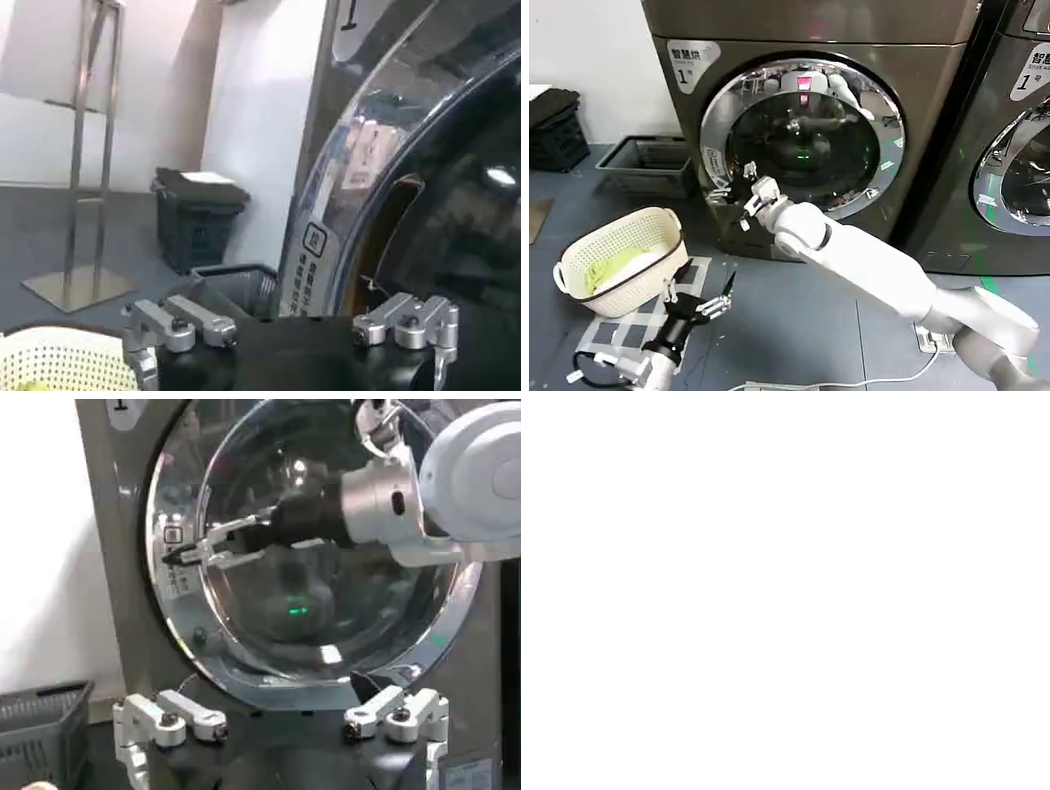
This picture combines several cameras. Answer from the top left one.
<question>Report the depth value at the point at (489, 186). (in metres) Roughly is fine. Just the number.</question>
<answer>0.22</answer>
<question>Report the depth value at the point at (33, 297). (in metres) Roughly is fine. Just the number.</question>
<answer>1.17</answer>
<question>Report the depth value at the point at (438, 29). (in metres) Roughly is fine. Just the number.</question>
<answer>0.18</answer>
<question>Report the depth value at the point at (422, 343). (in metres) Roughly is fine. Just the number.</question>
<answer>0.12</answer>
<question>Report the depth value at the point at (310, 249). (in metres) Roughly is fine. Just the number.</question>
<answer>0.26</answer>
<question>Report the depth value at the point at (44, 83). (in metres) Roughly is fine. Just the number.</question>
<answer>1.13</answer>
